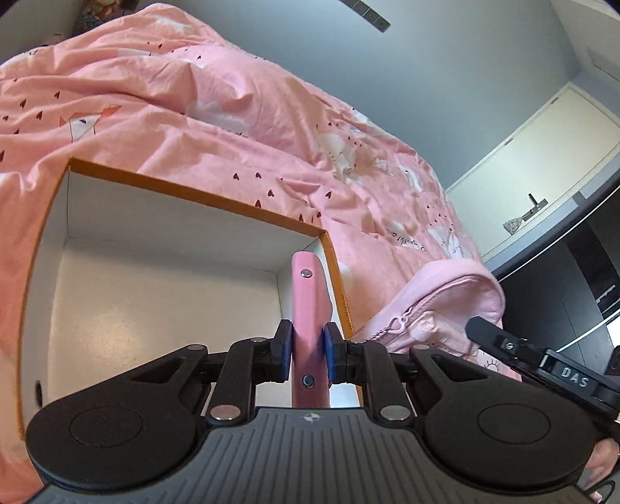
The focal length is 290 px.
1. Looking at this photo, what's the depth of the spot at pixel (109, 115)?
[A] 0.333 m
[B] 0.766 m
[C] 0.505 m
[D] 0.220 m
A
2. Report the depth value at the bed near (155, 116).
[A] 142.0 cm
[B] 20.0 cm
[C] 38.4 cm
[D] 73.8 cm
C
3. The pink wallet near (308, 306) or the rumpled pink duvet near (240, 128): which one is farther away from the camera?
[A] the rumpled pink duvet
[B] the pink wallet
A
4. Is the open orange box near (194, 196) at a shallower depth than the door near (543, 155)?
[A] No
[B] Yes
B
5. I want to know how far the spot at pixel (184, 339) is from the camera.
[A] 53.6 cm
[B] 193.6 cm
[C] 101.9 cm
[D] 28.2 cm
D
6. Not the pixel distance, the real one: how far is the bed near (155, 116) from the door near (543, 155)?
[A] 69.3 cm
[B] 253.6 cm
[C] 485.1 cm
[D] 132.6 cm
B
